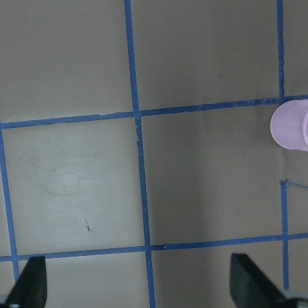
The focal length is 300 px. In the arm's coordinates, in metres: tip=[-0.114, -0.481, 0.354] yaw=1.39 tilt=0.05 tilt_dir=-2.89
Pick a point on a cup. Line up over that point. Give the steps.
Cup: at (297, 126)
Going straight down, the gripper lands at: (126, 171)
Gap right in the image ~ 0.239 m
Gap up in the image ~ 0.071 m
Image right, in the arm's axes = (cos(yaw), sin(yaw)) = (cos(1.39), sin(1.39)) = (0.180, 0.984)
Image up, in the arm's axes = (-sin(yaw), cos(yaw)) = (-0.984, 0.180)
Move = gap right * image right + gap up * image up = 0.239 * (0.180, 0.984) + 0.071 * (-0.984, 0.180) = (-0.027, 0.248) m
Target = tip + move = (-0.114, -0.481) + (-0.027, 0.248) = (-0.141, -0.233) m
Distance to move = sqrt((-0.027)**2 + 0.248**2) = 0.249 m
Lined up to begin with (within 0.02 m)? 0.249 >= 0.02, so no
